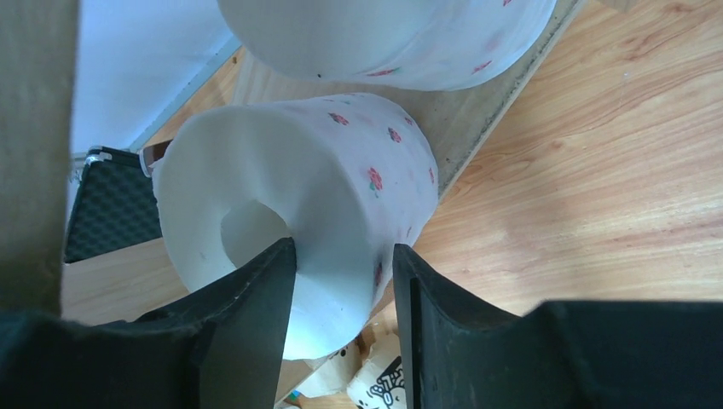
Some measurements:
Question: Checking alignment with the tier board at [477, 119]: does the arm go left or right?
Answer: Right.

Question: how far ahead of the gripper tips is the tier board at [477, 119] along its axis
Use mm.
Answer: 88 mm.

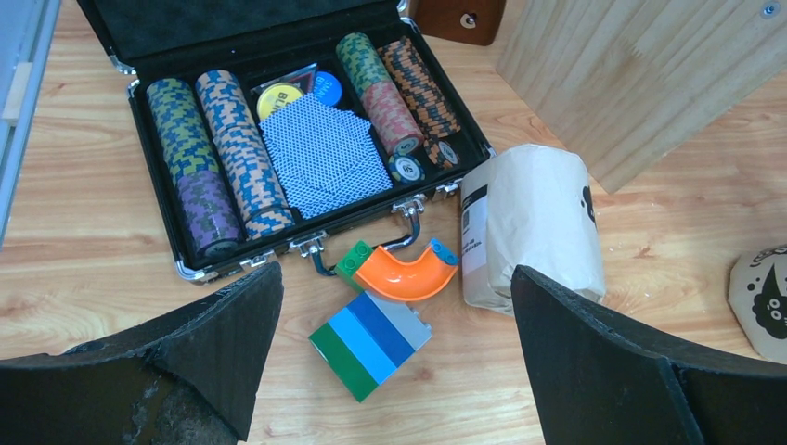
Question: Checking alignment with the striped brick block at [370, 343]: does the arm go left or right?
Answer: Left.

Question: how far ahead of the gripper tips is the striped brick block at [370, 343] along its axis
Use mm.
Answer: 46 mm.

